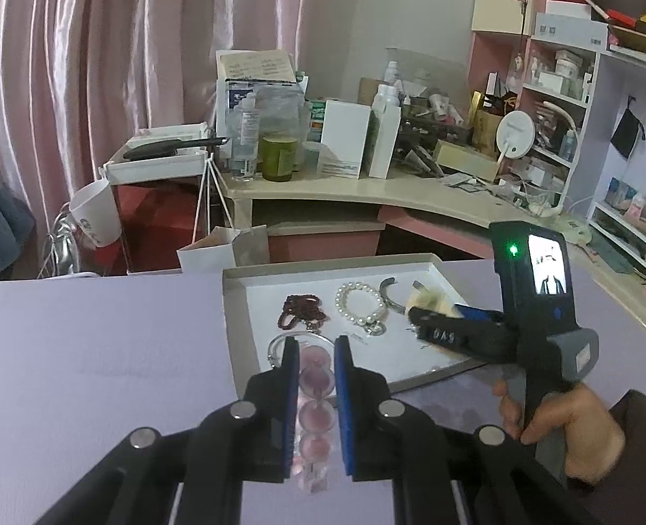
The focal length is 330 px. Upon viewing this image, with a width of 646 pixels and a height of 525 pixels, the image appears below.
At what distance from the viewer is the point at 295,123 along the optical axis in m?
0.712

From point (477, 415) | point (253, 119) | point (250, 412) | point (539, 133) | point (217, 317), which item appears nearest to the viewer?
point (250, 412)

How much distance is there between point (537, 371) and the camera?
166mm

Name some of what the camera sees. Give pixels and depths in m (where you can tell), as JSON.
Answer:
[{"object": "purple table", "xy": [78, 371], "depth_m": 0.244}, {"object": "cluttered beige desk", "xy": [372, 185], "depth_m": 0.788}, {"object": "pink bead bracelet", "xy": [313, 411]}]

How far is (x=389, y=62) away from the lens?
0.962m

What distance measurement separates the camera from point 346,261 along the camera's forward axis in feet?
1.385

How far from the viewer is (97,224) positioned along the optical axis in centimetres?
49.4

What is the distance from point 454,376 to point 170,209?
64.6cm

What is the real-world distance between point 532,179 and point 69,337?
48.77 inches

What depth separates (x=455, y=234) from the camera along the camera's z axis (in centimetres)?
75.8

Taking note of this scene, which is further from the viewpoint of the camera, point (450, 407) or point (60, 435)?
point (450, 407)

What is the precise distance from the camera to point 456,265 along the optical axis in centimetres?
49.3

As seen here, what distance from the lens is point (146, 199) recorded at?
0.662 m

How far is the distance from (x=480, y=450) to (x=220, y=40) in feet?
3.446

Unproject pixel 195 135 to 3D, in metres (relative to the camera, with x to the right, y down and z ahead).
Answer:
(-0.328, -0.331, 0.760)

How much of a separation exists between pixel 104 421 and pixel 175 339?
0.117 m

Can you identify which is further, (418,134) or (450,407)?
(418,134)

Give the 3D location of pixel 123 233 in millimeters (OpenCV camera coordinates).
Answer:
(-411, -60, 587)
